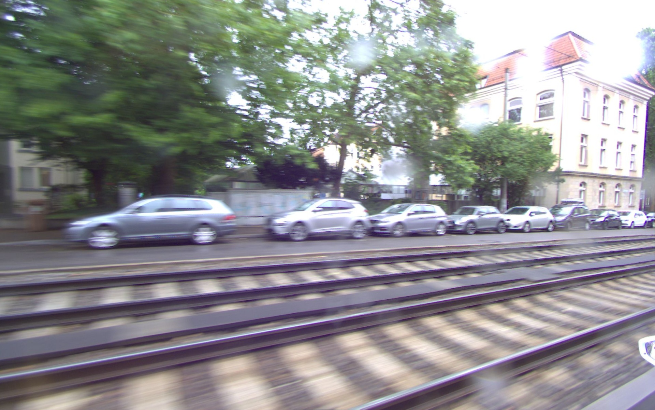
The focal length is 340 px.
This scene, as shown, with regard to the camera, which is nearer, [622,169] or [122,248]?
[122,248]

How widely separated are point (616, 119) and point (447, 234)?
34418 millimetres

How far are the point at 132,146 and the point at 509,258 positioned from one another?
11441mm

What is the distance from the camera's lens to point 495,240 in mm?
13102

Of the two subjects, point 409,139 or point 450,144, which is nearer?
point 450,144

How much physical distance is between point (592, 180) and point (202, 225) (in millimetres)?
37886

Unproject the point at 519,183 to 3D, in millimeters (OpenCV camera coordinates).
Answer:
(15041, -1853, 26699)

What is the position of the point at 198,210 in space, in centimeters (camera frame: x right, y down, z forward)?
(-406, 8, 1035)

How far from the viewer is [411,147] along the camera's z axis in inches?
947

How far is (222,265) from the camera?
6732 millimetres

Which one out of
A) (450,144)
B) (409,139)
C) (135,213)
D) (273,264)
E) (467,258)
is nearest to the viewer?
(273,264)

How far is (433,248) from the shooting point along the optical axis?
9.80 meters

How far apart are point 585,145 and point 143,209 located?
3815 centimetres

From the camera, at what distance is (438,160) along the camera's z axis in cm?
1946

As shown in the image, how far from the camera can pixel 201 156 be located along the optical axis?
1312 cm

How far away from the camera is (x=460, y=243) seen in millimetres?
10713

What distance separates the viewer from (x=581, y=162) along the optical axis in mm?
32085

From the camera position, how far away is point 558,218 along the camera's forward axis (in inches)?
857

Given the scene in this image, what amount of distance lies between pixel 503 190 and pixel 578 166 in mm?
12506

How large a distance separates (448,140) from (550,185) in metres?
18.0

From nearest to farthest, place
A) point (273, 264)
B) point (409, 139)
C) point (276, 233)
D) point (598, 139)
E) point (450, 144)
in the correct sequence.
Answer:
point (273, 264) → point (276, 233) → point (450, 144) → point (409, 139) → point (598, 139)

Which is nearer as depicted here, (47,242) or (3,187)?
(47,242)

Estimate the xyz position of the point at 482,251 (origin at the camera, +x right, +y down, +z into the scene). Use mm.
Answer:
(4596, 1280, 10109)
